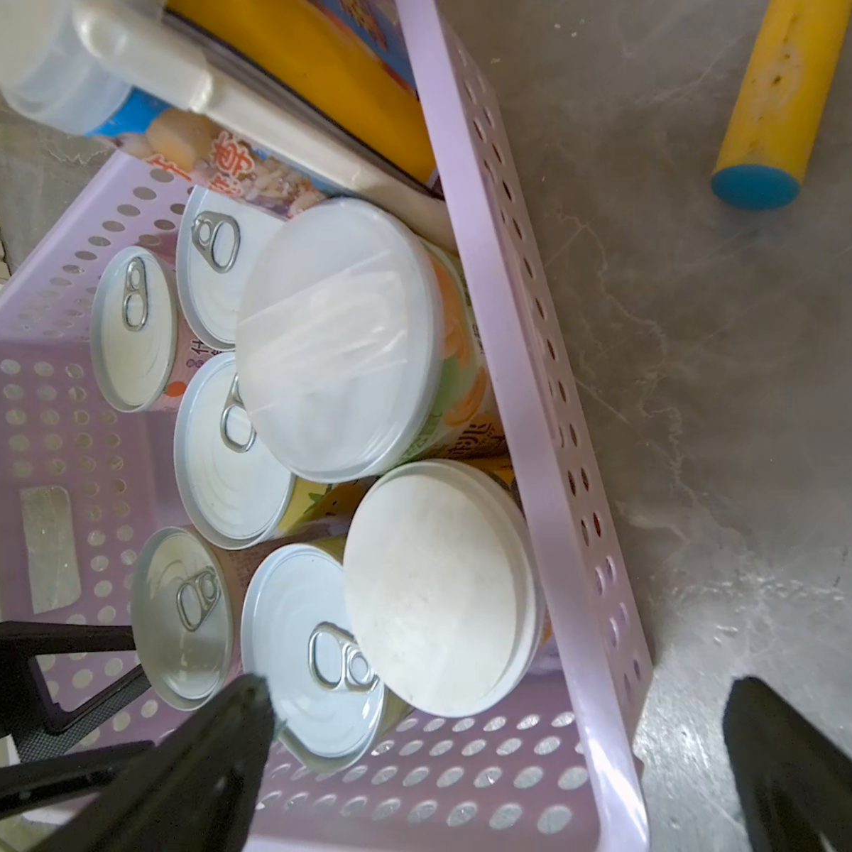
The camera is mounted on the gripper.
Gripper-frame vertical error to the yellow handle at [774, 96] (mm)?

107 millimeters up

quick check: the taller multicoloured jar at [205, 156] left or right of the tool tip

left

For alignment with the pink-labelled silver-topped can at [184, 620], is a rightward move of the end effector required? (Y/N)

N

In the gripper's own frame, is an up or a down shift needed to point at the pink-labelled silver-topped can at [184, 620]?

down

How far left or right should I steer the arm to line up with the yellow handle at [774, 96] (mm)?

85 millimeters to the right

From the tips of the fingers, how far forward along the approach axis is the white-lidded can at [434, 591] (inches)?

1.6 inches

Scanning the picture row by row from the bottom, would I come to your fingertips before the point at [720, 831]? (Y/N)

N

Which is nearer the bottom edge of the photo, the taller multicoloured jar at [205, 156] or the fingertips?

the fingertips

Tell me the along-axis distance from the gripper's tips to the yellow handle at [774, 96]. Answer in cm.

10.9 centimeters

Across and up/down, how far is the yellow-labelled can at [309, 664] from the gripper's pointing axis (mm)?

66 millimeters to the left, 64 millimeters down

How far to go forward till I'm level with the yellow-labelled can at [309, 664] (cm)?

5.9 centimeters

